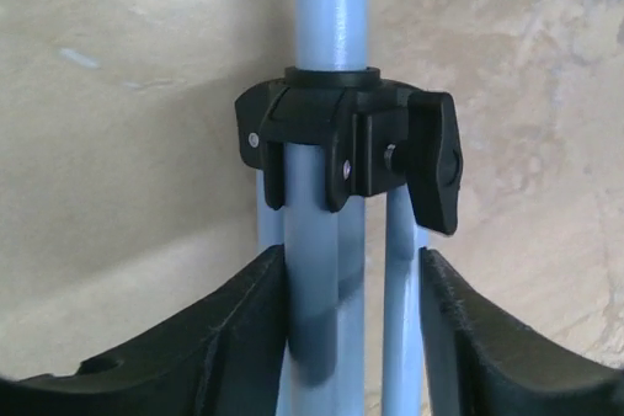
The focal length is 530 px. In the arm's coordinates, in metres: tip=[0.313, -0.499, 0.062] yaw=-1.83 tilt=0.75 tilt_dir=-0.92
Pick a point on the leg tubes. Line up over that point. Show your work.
Leg tubes: at (324, 240)
Where the gripper would land: (354, 257)
Offset right in the picture ≈ -0.014 m
Offset up in the picture ≈ 0.013 m
Picture right, in the arm's axes = (cos(yaw), sin(yaw)) = (cos(-1.83), sin(-1.83)) = (-0.256, -0.967)
Picture up, in the arm's axes = (-sin(yaw), cos(yaw)) = (0.967, -0.256)
Move = offset right × picture right + offset up × picture up = -0.014 × (-0.256, -0.967) + 0.013 × (0.967, -0.256) = (0.016, 0.010) m
Goal = tip + move = (0.313, -0.499) + (0.016, 0.010) = (0.329, -0.489) m
Distance to move = √(0.016² + 0.010²) = 0.019 m
Already lined up (within 0.02 m)? 0.019 < 0.02, so yes
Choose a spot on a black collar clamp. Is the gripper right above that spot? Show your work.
Black collar clamp: at (351, 145)
Where the gripper would land: (354, 257)
Offset right in the picture ≈ -0.008 m
Offset up in the picture ≈ 0.036 m
Picture right, in the arm's axes = (cos(yaw), sin(yaw)) = (cos(-1.83), sin(-1.83)) = (-0.256, -0.967)
Picture up, in the arm's axes = (-sin(yaw), cos(yaw)) = (0.967, -0.256)
Move = offset right × picture right + offset up × picture up = -0.008 × (-0.256, -0.967) + 0.036 × (0.967, -0.256) = (0.037, -0.001) m
Goal = tip + move = (0.313, -0.499) + (0.037, -0.001) = (0.350, -0.500) m
Distance to move = √(0.037² + (-0.001)²) = 0.037 m
Lined up (within 0.02 m)? 0.037 ≥ 0.02, so no
